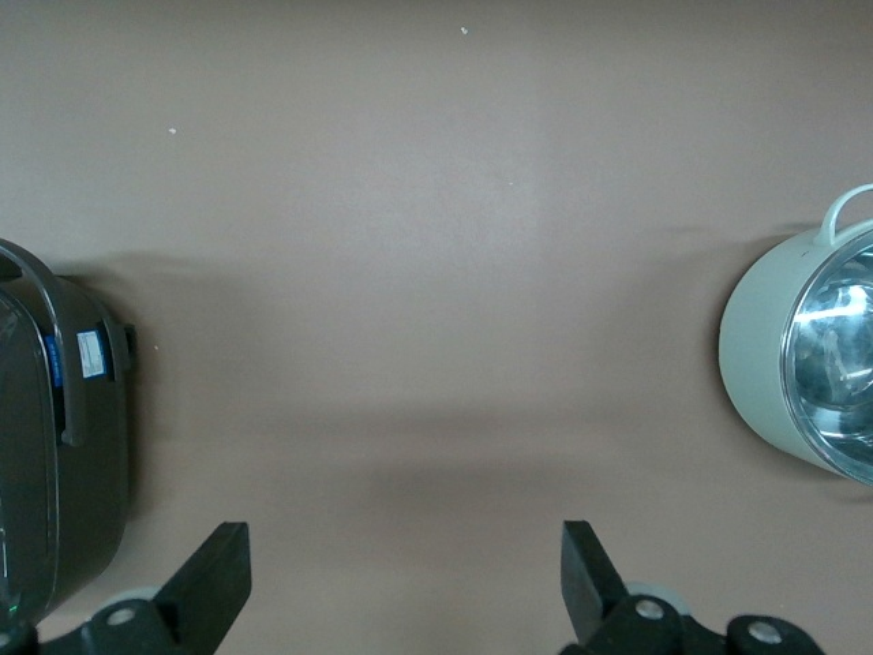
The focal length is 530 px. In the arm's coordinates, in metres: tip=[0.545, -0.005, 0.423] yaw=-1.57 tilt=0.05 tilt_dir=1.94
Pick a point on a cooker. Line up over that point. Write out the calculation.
Cooker: pixel (62, 437)
Spot straight below the gripper: (451, 348)
Gap right in the picture ≈ -0.341 m
Gap up in the picture ≈ -0.057 m
Picture right, in the arm's axes = (cos(yaw), sin(yaw)) = (cos(-1.57), sin(-1.57)) = (0.001, -1.000)
Picture up, in the arm's axes = (-sin(yaw), cos(yaw)) = (1.000, 0.001)
Move = gap right * picture right + gap up * picture up = -0.341 * (0.001, -1.000) + (-0.057) * (1.000, 0.001) = (-0.057, 0.341) m
New position = tip + move = (0.545, -0.005) + (-0.057, 0.341) = (0.488, 0.336) m
Distance to move = sqrt((-0.057)^2 + 0.341^2) = 0.346 m
Already lined up (within 0.02 m)? 0.346 >= 0.02, so no
